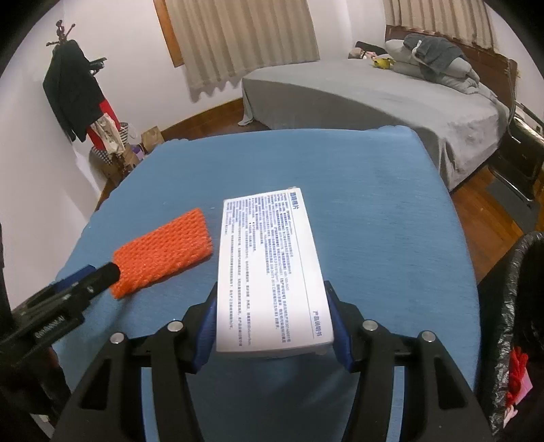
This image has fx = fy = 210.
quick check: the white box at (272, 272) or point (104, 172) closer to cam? the white box at (272, 272)
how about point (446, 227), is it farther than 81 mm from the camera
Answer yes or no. yes
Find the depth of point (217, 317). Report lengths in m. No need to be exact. approx. 0.09 m
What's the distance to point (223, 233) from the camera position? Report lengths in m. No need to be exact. approx. 0.13 m
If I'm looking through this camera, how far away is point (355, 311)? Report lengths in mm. approx. 85 mm
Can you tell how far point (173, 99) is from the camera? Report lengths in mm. approx. 1731 mm
